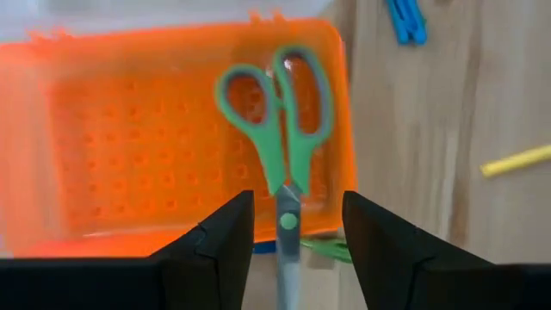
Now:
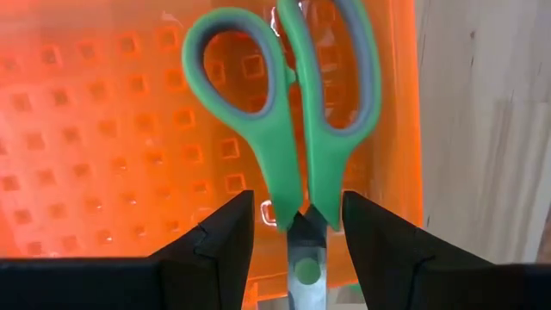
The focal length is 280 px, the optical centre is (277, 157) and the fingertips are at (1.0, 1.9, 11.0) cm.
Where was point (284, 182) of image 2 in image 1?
[273, 164]
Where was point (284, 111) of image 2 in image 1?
[275, 123]
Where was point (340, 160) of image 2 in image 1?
[308, 152]
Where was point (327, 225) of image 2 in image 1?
[298, 194]
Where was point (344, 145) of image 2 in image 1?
[311, 142]
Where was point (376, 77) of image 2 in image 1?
[328, 105]
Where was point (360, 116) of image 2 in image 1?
[320, 126]
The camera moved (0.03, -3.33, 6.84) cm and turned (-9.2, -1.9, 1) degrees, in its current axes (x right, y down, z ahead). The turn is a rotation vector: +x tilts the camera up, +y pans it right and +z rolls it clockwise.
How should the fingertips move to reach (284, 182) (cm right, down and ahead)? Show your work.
Same point in image 1: (273, 164)
Lens distortion: small
Without the rotation = (273, 164) rotated by (9.2, 1.9, -1) degrees = (282, 119)
Disparity in y = 119 - 182 = -63 px
Pixels from centre = 119 - 157 = -38 px
Depth = (focal length · move down - pixels from centre · move ahead) / disparity = (280 · (-3.33) - (-38) · 6.84) / (-63) = (-932.4 - (-259.92)) / (-63) = -672.48 / (-63) = 10.7 cm
Right of the camera = (x - centre x) · depth / focal length = (284 - 277) · 10.7 / 280 = 0.3 cm
Down from the camera = (y - centre y) · depth / focal length = (182 - 157) · 10.7 / 280 = 1.0 cm
From the fingertips = (right, down, depth) - fingertips = (0.3, 1.0, 10.7) - (1.0, 1.9, 11.0) = (-0.7, -0.9, -0.3) cm
Would the fingertips close on that exact spot? yes
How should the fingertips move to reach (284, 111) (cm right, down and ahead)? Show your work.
Same point in image 1: (275, 123)
Lens distortion: small
Without the rotation = (275, 123) rotated by (9.2, 1.9, -1) degrees = (283, 76)
Disparity in y = 76 - 111 = -35 px
Pixels from centre = 76 - 157 = -81 px
Depth = (focal length · move down - pixels from centre · move ahead) / disparity = (280 · (-3.33) - (-81) · 6.84) / (-35) = (-932.4 - (-554.04)) / (-35) = -378.36 / (-35) = 10.8 cm
Right of the camera = (x - centre x) · depth / focal length = (284 - 277) · 10.8 / 280 = 0.3 cm
Down from the camera = (y - centre y) · depth / focal length = (111 - 157) · 10.8 / 280 = -1.8 cm
From the fingertips = (right, down, depth) - fingertips = (0.3, -1.8, 10.8) - (1.0, 1.9, 11.0) = (-0.7, -3.7, -0.2) cm
Would the fingertips close on that exact spot? no
